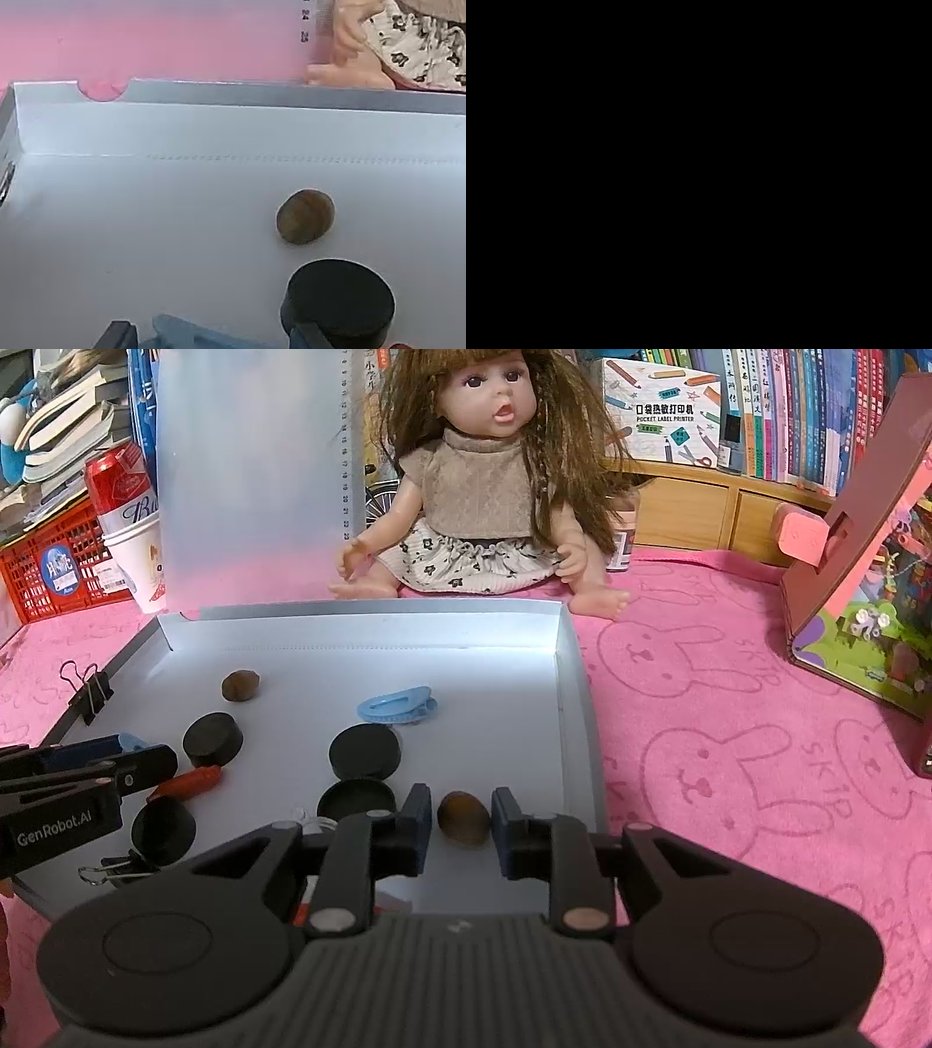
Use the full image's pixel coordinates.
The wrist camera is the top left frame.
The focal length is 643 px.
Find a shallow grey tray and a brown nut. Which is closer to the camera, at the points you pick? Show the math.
Shallow grey tray: at (394, 122), depth: about 26.3 cm
Brown nut: at (304, 218), depth: about 21.7 cm
Depths: 21.7 < 26.3
Answer: brown nut
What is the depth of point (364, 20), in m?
0.321
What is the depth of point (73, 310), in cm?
18.5
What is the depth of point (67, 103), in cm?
24.7
